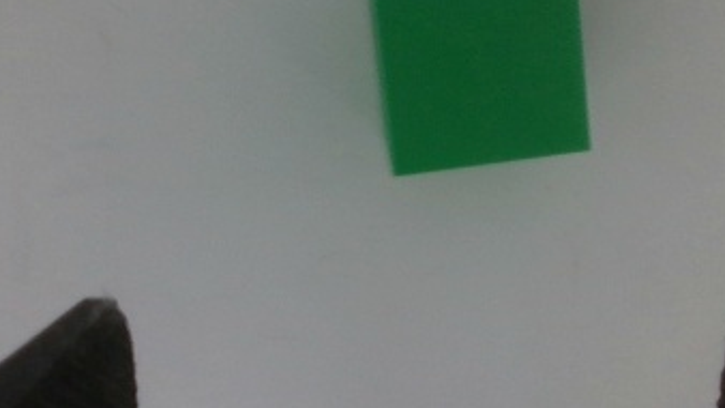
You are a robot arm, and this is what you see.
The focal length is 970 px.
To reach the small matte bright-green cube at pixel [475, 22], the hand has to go right.
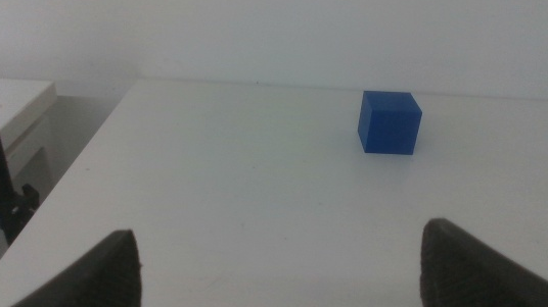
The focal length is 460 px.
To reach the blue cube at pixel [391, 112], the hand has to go right.
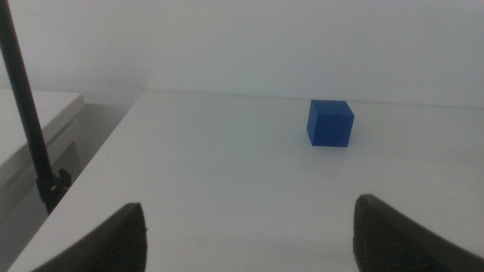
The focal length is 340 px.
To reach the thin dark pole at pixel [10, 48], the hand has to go left.
